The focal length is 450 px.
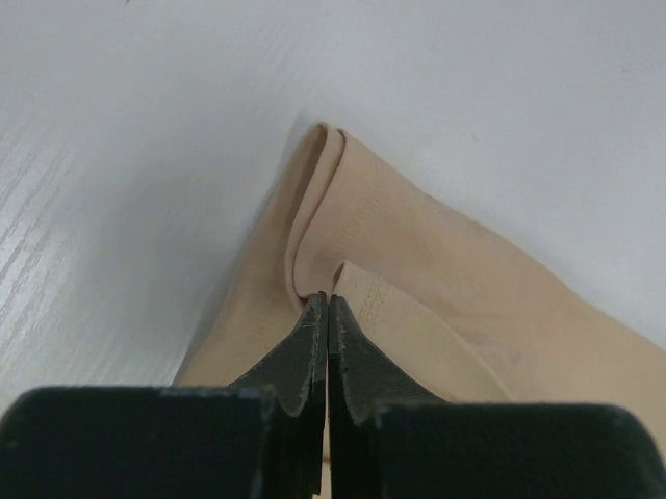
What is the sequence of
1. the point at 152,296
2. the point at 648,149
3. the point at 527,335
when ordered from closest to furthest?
the point at 152,296 < the point at 527,335 < the point at 648,149

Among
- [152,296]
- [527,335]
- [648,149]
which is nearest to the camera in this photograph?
[152,296]

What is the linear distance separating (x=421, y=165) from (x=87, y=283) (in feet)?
0.527

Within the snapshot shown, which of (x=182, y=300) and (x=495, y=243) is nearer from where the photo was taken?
(x=182, y=300)

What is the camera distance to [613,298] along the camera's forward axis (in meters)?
0.321

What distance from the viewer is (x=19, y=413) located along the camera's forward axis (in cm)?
3.4

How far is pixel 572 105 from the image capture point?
0.286 m

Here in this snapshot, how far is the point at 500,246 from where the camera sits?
25.0cm

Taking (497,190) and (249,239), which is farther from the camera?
(497,190)

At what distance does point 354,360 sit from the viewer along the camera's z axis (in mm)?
91

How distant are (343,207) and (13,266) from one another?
127mm

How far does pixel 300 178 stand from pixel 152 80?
2.69 inches

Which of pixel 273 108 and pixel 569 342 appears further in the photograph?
pixel 569 342

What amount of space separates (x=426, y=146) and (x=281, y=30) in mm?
90

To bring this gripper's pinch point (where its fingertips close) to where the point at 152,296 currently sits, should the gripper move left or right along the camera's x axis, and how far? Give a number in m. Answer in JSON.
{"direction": "left", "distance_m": 0.068}

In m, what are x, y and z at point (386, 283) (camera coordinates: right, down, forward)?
(0.025, 0.016, 0.214)

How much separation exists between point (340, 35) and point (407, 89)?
42mm

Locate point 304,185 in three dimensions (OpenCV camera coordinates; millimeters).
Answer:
(-12, -28, 196)

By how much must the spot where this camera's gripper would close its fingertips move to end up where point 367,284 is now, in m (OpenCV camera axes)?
(0.018, -0.003, 0.061)

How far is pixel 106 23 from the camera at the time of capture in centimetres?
15.9

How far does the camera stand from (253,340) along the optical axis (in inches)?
7.39

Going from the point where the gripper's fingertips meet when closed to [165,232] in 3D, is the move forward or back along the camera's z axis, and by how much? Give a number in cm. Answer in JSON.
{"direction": "forward", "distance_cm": 2.4}

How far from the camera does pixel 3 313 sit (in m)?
0.150

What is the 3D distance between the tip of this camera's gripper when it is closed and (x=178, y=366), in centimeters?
7.2

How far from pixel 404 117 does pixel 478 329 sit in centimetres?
12.2

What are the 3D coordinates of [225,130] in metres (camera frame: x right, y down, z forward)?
(-0.044, -0.048, 0.182)

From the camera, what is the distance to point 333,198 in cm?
19.8
